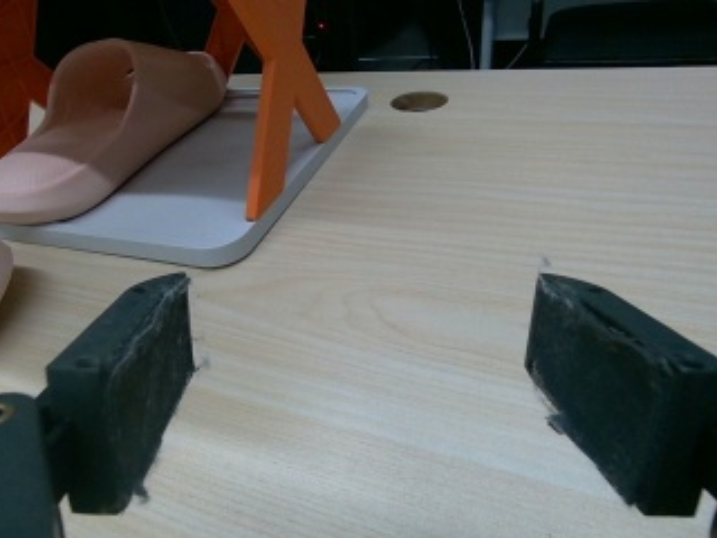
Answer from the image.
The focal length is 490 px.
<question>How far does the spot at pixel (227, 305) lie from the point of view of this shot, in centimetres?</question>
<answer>It's 23.9 centimetres away.</answer>
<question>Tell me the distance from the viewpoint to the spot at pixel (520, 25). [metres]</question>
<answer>I'd say 1.839 metres.</answer>
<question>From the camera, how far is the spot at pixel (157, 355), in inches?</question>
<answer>Close to 3.0 inches.</answer>
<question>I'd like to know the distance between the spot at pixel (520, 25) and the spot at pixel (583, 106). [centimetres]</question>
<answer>About 169.8 centimetres, straight-line.</answer>
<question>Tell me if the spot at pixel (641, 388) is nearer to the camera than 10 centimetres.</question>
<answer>yes</answer>
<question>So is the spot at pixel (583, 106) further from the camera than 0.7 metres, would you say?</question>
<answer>no</answer>
